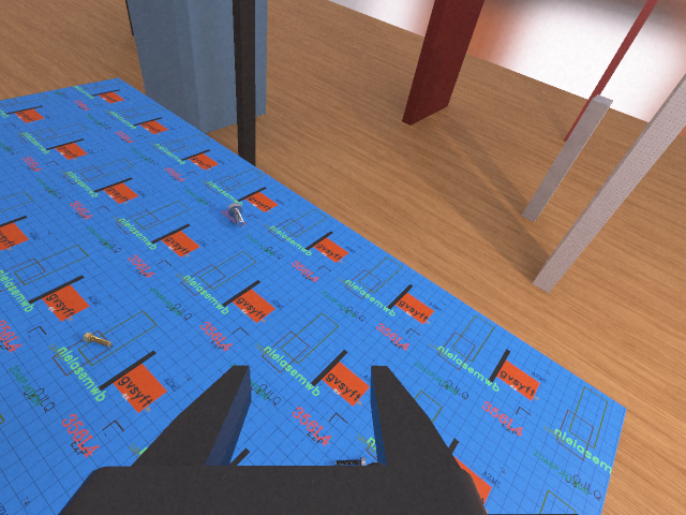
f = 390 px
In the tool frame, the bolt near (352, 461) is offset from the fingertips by 2.2 cm to the right, 21.4 cm down and 19.6 cm forward.
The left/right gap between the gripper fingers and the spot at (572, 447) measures 27.2 cm to the right.
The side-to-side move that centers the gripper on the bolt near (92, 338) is 26.4 cm to the left.
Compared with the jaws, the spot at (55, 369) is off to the left.
